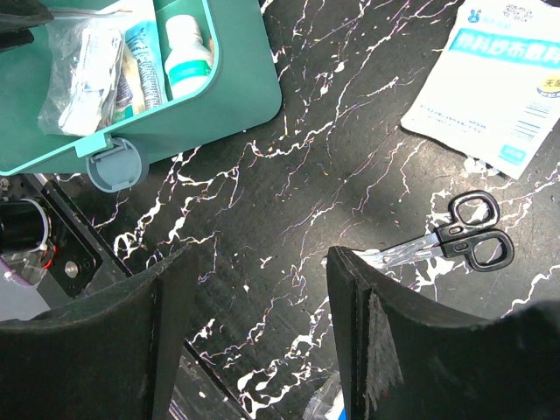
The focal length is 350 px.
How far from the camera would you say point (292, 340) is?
32.5 cm

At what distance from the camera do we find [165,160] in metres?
0.356

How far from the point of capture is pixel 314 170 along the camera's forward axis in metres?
0.303

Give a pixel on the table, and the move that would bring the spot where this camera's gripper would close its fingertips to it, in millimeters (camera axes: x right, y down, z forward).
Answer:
[289,201], offset (16, -27, 164)

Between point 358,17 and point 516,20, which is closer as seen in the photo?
point 516,20

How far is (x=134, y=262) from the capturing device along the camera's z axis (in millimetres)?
383

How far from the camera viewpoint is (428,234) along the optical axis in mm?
275

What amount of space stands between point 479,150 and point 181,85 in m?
0.237

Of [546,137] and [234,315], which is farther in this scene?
[234,315]

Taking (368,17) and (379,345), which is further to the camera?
(368,17)

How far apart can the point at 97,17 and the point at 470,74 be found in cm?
32.2

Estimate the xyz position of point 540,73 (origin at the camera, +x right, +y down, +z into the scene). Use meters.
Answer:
(0.173, -0.093, 0.226)

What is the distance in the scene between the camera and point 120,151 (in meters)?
0.237

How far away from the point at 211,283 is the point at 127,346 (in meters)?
0.280

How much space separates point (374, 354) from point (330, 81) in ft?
0.837

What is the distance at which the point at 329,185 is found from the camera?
0.299 metres

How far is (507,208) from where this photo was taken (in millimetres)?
255

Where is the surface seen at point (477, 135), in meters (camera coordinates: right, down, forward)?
(0.140, -0.056, 0.243)
